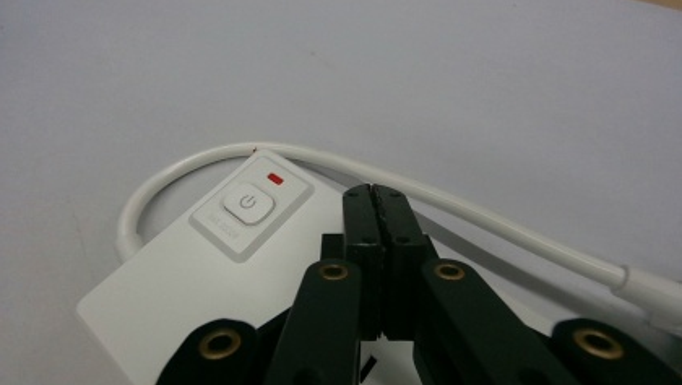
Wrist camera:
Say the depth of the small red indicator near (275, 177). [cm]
13.2
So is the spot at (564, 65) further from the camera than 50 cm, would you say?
No.
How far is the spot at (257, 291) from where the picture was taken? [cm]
10.8
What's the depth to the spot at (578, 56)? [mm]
211
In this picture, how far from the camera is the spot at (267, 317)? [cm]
10.2
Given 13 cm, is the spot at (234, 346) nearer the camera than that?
Yes.
